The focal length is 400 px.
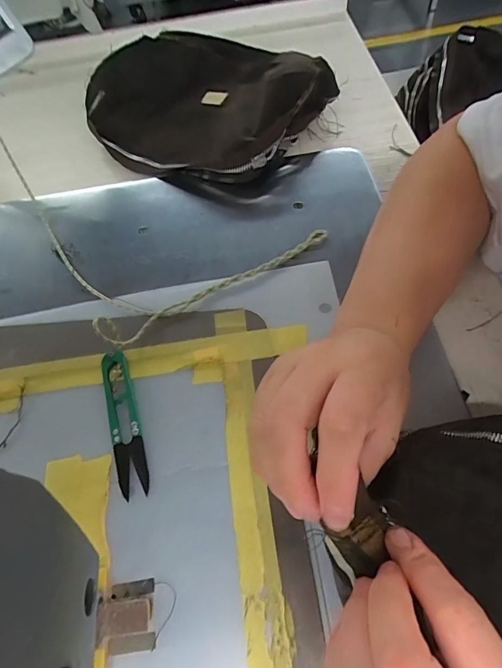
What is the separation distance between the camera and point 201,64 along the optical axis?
479 millimetres

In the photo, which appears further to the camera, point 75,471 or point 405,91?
point 405,91

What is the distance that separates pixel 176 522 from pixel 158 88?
47.4 centimetres

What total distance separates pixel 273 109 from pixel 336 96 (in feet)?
0.235

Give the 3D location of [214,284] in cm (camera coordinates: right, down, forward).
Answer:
(-3.0, -4.2, 33.4)

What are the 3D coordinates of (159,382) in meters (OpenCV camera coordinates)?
(-0.069, 0.037, 0.299)

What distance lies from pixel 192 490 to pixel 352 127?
0.416 meters

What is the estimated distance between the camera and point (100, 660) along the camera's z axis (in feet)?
0.722

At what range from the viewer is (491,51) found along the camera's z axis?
0.607 metres

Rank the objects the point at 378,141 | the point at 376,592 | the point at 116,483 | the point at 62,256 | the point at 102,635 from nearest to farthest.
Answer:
the point at 376,592
the point at 102,635
the point at 116,483
the point at 62,256
the point at 378,141

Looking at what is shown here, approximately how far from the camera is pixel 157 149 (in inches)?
17.46

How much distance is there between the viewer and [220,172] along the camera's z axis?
0.386 m

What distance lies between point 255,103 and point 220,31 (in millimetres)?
335

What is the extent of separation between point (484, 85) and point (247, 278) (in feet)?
1.983

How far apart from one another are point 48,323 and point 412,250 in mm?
292

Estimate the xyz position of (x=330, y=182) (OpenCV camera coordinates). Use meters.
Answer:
(0.077, -0.147, 0.383)

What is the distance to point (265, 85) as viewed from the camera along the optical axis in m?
0.407

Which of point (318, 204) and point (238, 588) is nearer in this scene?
point (238, 588)

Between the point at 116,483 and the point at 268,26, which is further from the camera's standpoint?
the point at 268,26

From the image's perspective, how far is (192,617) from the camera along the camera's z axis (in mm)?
229

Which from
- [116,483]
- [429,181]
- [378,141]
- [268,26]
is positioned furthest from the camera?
[268,26]

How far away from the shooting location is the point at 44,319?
1.099 ft

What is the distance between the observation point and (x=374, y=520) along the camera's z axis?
0.178 m
